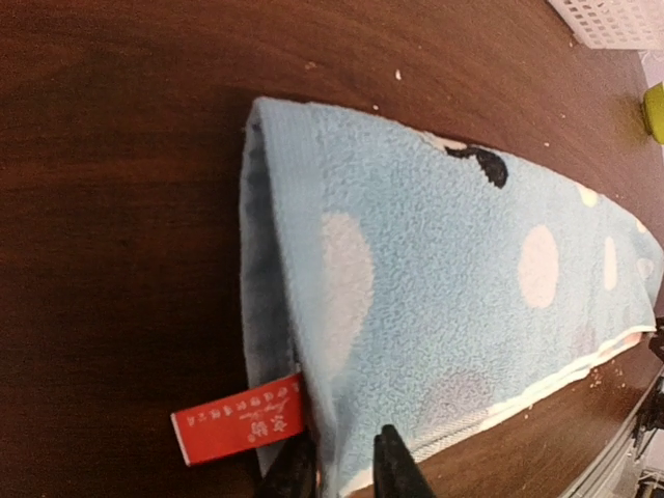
The left/right displacement of the light blue spotted cloth towel seen at (441, 280) relative to the tool tip is 3.4 cm to the right.
The left/right gap between the gripper fingers and the red tag seen at (256, 417) measures 2.2 cm to the left.
The fingertips would come level with the light blue spotted cloth towel seen at (441, 280) after a forward move of 4.5 cm.
The camera is separated from the red tag seen at (256, 417) by 8.0 cm.
